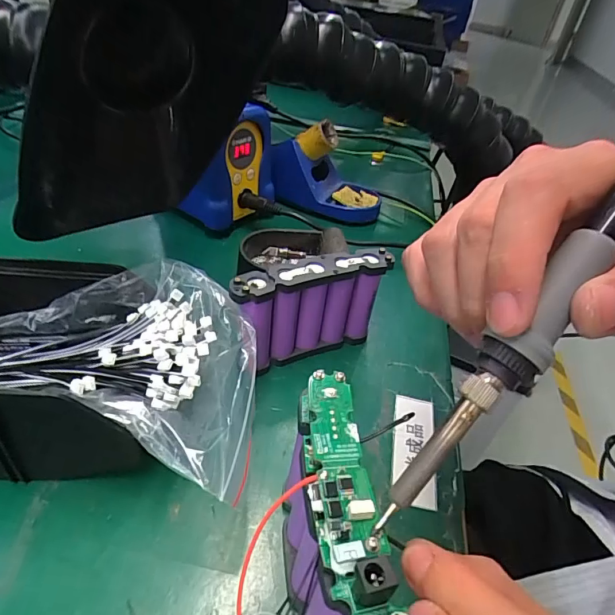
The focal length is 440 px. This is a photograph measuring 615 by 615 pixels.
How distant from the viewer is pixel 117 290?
0.268 m

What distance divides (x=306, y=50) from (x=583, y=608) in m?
0.538

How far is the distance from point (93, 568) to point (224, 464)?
7.9 cm

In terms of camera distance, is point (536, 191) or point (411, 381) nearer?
point (536, 191)

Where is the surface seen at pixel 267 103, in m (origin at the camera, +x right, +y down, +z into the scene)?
(-0.066, -0.340, 0.731)

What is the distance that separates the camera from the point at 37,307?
0.271 m

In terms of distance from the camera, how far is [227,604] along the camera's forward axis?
0.658ft

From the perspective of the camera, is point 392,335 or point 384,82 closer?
point 392,335

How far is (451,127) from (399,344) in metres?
0.325

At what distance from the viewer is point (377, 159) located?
0.703 metres

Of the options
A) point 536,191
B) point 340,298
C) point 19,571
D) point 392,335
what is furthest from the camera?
point 392,335

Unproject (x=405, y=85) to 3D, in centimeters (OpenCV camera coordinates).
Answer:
(11.8, -26.6, 52.5)

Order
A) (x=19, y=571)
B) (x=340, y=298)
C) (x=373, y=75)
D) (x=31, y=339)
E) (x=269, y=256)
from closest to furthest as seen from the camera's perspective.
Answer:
(x=19, y=571) < (x=31, y=339) < (x=340, y=298) < (x=269, y=256) < (x=373, y=75)

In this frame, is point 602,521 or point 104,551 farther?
point 602,521

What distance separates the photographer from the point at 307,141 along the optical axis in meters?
0.498

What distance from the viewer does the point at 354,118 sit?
78.7 cm

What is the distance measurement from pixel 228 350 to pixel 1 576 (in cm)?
14.7

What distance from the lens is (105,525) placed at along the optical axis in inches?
8.74

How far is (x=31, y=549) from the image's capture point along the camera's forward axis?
0.686ft

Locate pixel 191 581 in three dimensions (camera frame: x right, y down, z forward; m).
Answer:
(-0.055, 0.129, 0.207)

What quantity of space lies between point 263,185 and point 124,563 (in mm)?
377

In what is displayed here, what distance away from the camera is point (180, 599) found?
20.1 cm

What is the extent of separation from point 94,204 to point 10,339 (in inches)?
3.96
